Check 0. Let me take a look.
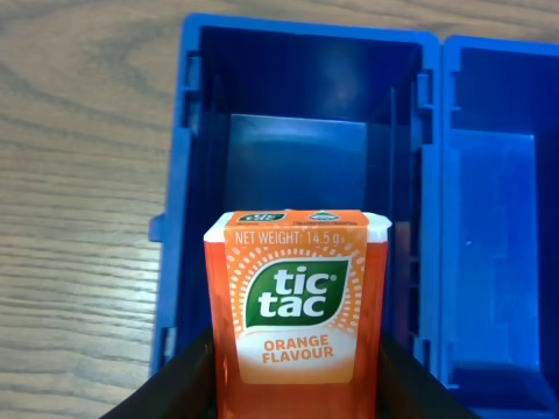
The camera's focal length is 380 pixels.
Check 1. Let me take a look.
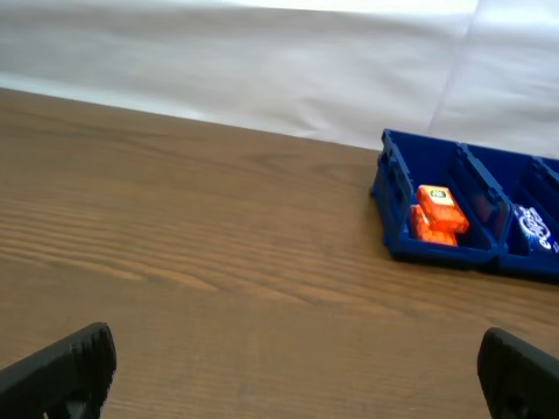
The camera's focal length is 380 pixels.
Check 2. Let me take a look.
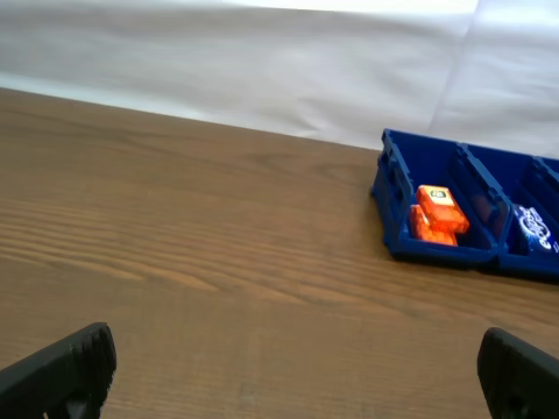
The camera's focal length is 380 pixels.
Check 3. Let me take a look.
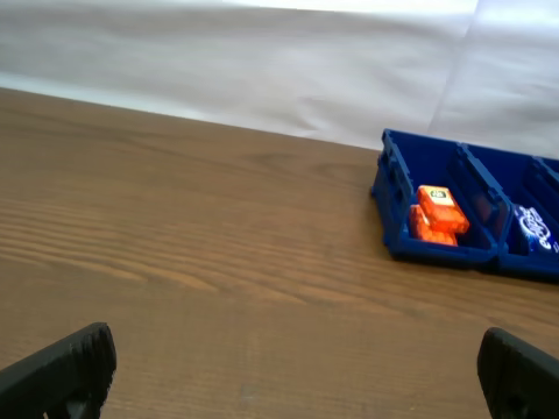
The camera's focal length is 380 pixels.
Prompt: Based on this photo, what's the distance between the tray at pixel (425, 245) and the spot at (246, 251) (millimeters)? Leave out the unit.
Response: 172

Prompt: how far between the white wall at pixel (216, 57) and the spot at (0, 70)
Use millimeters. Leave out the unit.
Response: 337

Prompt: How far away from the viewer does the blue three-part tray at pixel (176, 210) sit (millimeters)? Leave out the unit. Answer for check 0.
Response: 138

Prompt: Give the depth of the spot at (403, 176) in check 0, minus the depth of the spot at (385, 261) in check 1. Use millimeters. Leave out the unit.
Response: -212

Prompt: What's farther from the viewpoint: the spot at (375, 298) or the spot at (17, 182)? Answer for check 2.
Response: spot at (17, 182)

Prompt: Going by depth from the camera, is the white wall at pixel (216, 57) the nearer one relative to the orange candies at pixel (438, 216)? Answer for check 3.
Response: no

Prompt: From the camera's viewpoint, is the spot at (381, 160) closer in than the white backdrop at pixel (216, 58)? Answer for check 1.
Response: yes

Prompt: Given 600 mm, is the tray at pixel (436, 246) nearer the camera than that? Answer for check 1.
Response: yes

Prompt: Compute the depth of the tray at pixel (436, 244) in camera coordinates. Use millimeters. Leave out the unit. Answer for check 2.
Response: 358

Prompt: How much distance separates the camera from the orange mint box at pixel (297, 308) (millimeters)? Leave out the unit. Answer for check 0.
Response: 71

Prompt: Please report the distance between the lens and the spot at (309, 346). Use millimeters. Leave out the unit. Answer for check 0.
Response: 72

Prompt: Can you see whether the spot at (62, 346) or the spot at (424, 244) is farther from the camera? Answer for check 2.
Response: spot at (424, 244)

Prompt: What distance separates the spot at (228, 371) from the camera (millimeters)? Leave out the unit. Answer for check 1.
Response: 257

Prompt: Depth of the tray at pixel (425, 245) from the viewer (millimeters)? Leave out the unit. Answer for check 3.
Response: 358

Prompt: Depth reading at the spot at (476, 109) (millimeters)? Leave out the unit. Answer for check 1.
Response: 557

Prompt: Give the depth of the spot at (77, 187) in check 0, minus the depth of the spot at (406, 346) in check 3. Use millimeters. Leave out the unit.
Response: -76

